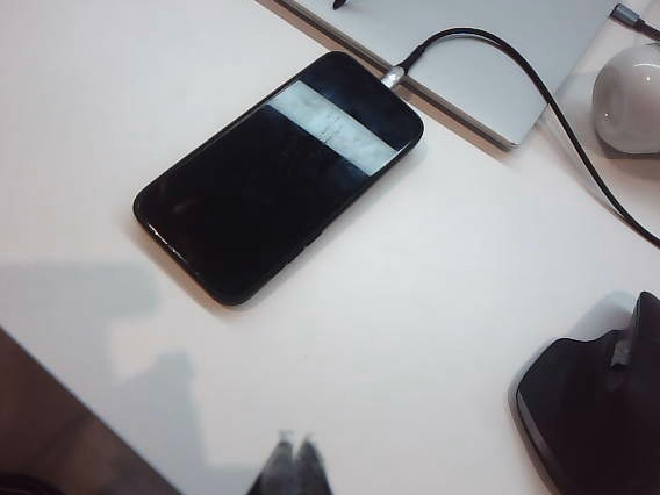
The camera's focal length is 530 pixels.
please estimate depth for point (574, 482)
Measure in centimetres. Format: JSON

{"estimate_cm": 24.4}

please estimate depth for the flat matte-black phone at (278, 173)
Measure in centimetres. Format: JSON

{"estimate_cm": 29.6}

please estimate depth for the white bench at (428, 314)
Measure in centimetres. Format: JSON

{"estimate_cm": 28.8}

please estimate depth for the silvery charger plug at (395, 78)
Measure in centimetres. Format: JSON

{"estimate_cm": 33.2}

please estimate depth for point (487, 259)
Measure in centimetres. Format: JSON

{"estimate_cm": 30.7}

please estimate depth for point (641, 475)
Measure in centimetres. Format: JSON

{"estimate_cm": 23.4}

